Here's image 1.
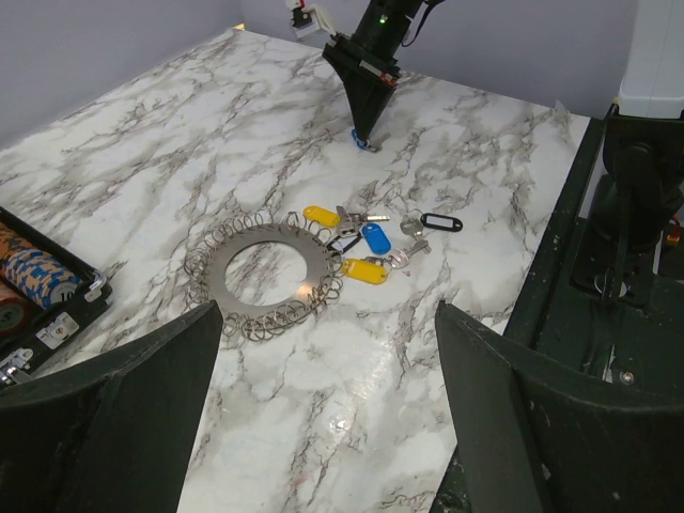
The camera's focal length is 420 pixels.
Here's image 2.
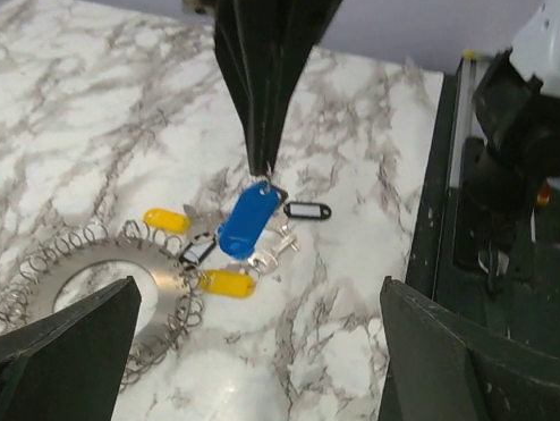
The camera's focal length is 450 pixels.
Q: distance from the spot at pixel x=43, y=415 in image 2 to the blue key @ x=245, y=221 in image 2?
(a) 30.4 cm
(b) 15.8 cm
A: (b)
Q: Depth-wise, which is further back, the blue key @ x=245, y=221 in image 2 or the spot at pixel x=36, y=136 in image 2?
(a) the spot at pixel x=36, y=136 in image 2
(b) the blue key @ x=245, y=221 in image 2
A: (a)
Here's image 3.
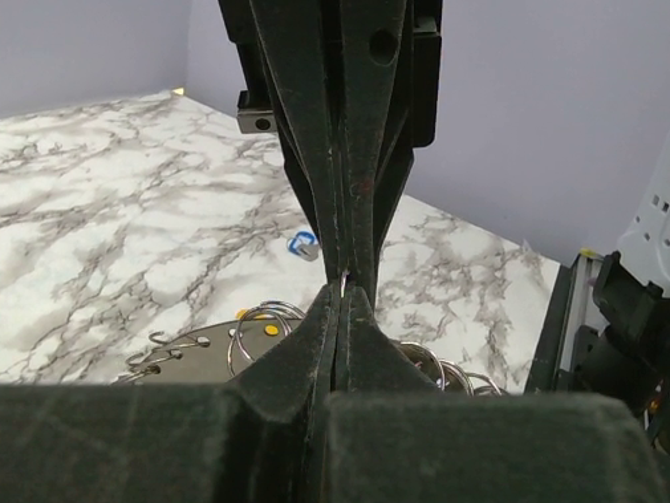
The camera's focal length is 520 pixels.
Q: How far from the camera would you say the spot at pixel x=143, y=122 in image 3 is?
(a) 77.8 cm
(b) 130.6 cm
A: (a)
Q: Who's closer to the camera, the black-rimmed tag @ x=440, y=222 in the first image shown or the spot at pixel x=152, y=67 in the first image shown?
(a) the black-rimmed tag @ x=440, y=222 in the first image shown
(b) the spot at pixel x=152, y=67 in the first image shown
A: (a)
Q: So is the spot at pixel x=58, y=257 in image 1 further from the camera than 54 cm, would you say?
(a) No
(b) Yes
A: (a)
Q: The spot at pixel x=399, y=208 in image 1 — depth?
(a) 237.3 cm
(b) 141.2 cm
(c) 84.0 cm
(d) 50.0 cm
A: (d)
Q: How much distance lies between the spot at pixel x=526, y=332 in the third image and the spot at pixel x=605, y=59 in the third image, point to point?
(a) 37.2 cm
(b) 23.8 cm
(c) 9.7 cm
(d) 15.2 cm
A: (a)
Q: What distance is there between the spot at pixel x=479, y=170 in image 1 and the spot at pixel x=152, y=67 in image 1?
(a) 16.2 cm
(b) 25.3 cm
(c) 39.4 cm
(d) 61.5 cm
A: (d)
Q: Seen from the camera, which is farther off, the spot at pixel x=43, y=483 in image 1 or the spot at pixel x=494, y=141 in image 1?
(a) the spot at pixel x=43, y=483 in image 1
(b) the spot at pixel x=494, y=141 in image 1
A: (b)
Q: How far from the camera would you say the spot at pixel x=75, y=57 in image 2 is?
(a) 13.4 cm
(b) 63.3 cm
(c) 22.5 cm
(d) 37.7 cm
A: (b)
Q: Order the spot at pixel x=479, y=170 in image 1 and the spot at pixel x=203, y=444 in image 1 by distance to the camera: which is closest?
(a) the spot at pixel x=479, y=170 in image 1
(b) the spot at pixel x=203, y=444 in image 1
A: (b)
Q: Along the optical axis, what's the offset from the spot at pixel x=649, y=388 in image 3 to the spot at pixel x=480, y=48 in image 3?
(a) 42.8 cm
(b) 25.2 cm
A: (b)
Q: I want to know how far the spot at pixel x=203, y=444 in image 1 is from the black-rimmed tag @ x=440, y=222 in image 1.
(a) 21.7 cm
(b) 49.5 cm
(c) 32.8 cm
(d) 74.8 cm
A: (c)
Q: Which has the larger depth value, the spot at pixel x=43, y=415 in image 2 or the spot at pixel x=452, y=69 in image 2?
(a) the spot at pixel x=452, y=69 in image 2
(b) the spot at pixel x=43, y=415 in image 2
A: (a)
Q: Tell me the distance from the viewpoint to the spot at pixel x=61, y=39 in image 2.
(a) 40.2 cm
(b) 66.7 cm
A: (b)
